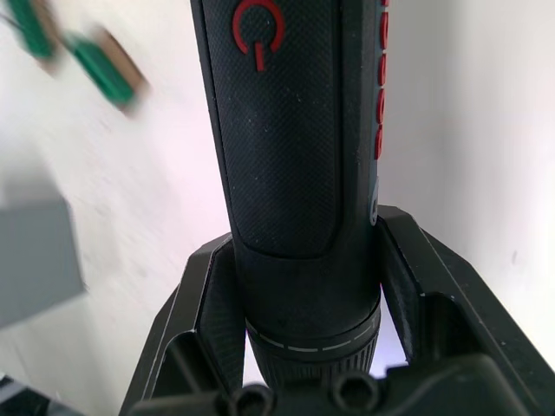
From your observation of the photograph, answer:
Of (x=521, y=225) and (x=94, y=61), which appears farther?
(x=94, y=61)

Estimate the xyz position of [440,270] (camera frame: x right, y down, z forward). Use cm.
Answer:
(3.1, 1.2, 6.3)

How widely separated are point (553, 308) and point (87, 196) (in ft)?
0.81

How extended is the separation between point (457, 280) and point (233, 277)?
0.163ft

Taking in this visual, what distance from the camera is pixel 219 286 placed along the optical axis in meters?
0.07

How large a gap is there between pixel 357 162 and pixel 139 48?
0.16 metres

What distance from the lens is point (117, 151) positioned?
0.20m

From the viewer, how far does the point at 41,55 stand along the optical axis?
21.2cm

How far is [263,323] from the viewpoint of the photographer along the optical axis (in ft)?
0.27

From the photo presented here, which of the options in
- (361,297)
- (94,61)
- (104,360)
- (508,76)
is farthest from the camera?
(104,360)

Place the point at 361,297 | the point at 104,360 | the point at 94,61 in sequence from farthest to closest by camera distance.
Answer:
1. the point at 104,360
2. the point at 94,61
3. the point at 361,297

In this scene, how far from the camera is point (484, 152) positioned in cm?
11.5

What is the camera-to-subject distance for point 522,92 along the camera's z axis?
0.354 feet

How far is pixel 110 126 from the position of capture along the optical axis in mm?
199

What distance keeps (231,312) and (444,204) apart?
3.48 inches

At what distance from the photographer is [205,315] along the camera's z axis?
2.55 inches

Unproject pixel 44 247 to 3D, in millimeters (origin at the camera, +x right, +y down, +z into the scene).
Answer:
(-170, 31, 244)

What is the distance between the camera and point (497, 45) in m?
0.11

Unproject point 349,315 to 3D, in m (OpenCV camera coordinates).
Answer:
(0.017, 0.025, 0.078)

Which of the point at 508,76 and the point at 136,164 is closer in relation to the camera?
the point at 508,76

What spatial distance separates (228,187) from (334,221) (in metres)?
0.02

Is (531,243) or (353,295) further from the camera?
(531,243)
